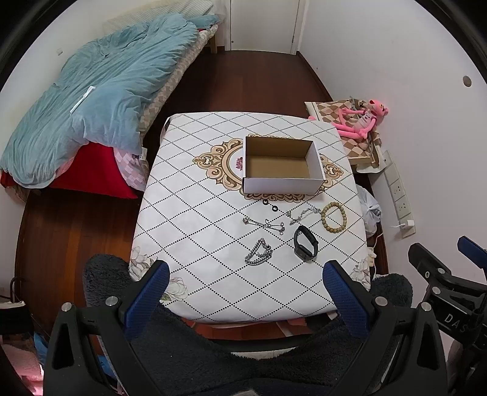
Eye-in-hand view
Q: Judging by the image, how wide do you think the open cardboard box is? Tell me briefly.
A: The open cardboard box: about 197 mm.
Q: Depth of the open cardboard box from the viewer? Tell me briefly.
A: Looks like 472 mm.
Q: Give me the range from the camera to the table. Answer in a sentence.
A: I'd say 412 mm.
